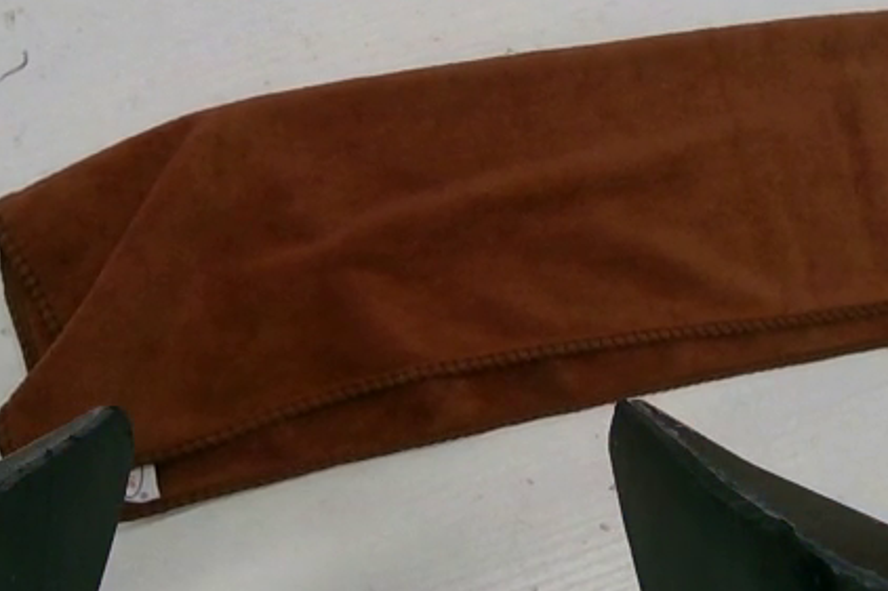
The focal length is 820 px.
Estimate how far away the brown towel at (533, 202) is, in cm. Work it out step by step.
Real size ~ 14.8 cm
Endpoints: (502, 60), (578, 406)
Size in the image = sqrt((578 - 502)**2 + (406 - 60)**2) = 354 px
Distance from the camera = focal length * real size / size in the image = 820 * 14.8 / 354 = 34.3 cm
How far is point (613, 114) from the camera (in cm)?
35.1
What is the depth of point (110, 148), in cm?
32.4
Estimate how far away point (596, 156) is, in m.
0.345
